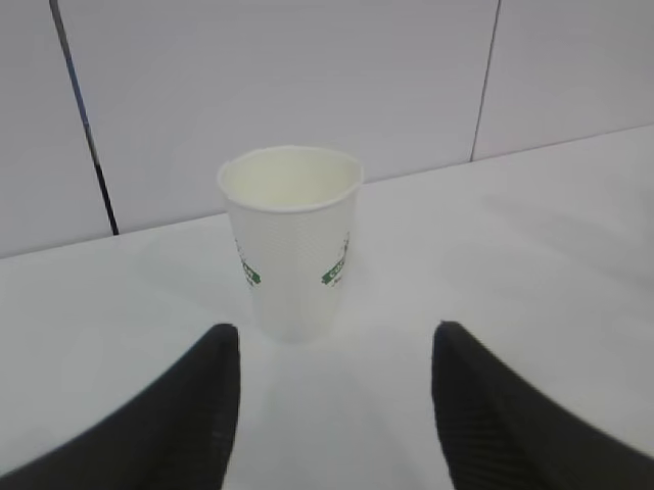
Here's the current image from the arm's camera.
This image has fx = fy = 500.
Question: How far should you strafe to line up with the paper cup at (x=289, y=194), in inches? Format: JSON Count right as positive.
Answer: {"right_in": -1.4}

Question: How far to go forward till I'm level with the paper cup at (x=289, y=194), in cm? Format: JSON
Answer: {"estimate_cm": 26.0}

